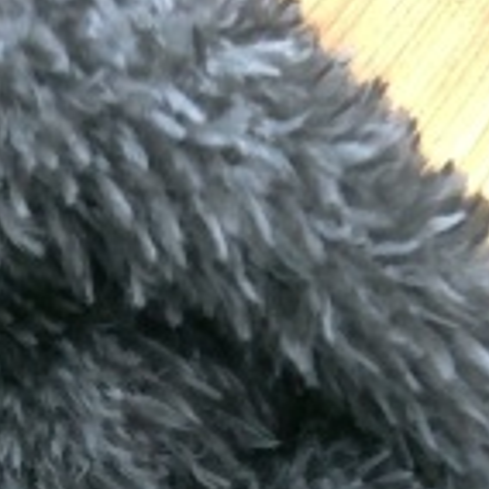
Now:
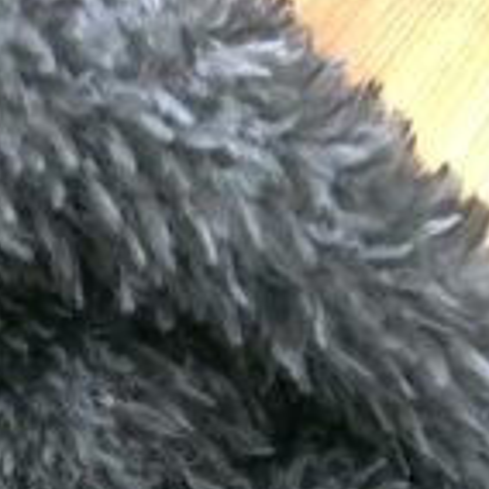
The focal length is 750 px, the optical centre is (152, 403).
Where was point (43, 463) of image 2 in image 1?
[51, 456]
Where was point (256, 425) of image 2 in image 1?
[261, 418]
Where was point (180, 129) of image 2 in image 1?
[191, 126]
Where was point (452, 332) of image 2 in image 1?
[458, 327]
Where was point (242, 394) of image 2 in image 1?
[248, 387]
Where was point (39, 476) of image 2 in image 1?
[47, 470]
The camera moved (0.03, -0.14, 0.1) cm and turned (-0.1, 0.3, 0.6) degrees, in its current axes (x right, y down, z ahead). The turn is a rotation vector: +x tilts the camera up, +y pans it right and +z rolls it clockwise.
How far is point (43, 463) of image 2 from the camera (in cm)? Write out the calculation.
Match in image 1: (51, 456)
Lens distortion: small
Corrected for the turn = (51, 456) rotated by (0.1, -0.3, -0.6) degrees = (48, 456)
Parallax in y = 456 - 463 = -7 px, too small to triangulate
Depth: about 7.1 cm
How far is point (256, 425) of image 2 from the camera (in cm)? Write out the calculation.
Match in image 1: (261, 418)
Lens distortion: small
Corrected for the turn = (261, 418) rotated by (0.1, -0.3, -0.6) degrees = (257, 416)
Parallax in y = 416 - 425 = -9 px, too small to triangulate
Depth: about 6.7 cm
